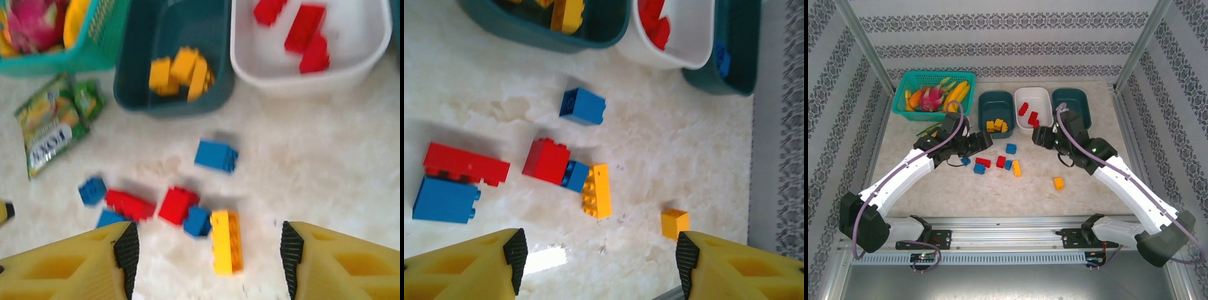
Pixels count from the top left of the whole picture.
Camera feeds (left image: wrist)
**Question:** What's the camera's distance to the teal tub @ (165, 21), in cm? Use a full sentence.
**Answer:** The range from the camera to the teal tub @ (165, 21) is 48.7 centimetres.

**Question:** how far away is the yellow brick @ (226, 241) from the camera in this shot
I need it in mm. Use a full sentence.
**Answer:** From where the picture was taken, the yellow brick @ (226, 241) is about 303 millimetres away.

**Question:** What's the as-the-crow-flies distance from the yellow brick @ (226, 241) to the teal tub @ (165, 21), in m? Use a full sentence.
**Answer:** Between the yellow brick @ (226, 241) and the teal tub @ (165, 21), the distance is 0.363 metres.

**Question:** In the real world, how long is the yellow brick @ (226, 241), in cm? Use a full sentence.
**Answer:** The actual length of the yellow brick @ (226, 241) is close to 6.5 centimetres.

